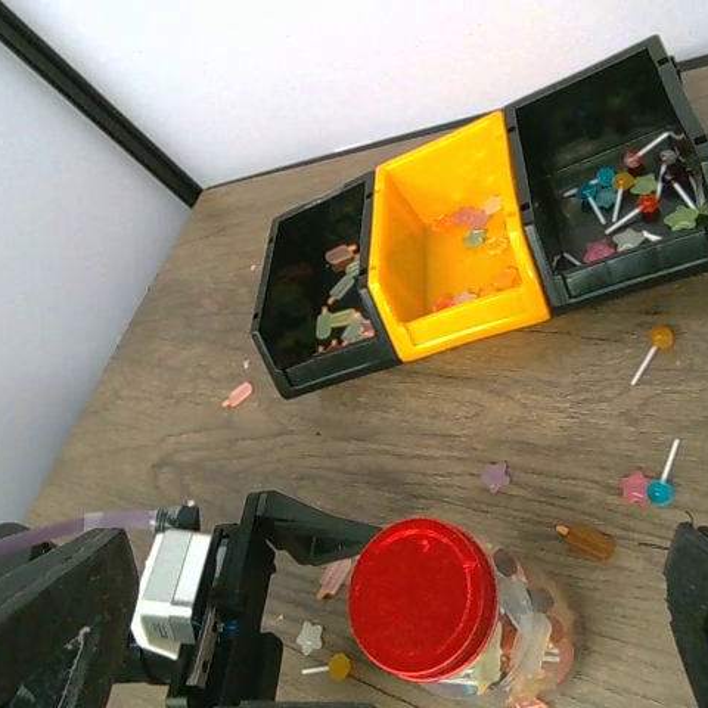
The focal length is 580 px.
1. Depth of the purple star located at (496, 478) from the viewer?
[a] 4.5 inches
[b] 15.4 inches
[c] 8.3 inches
b
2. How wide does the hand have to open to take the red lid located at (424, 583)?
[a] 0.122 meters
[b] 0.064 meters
b
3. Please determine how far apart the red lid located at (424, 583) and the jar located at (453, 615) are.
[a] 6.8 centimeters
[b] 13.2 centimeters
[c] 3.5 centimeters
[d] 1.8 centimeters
d
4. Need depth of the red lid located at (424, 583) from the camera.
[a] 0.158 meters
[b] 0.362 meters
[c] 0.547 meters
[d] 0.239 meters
d
